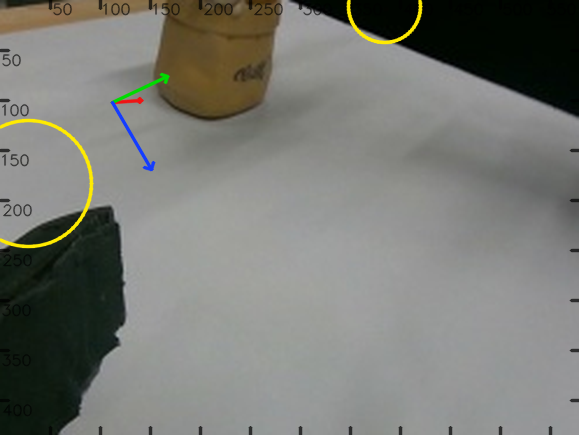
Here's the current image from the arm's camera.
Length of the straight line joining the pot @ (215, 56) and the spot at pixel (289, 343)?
0.199 m

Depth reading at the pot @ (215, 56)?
0.329 m

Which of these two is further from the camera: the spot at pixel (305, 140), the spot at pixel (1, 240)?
the spot at pixel (305, 140)

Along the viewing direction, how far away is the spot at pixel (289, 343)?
0.218 m

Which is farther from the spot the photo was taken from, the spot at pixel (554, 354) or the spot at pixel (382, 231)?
the spot at pixel (382, 231)

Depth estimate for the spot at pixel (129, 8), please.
0.545 m

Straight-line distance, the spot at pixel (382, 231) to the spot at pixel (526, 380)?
0.109 m

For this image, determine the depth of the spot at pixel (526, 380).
0.223 m

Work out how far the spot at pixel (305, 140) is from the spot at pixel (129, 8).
0.312 m

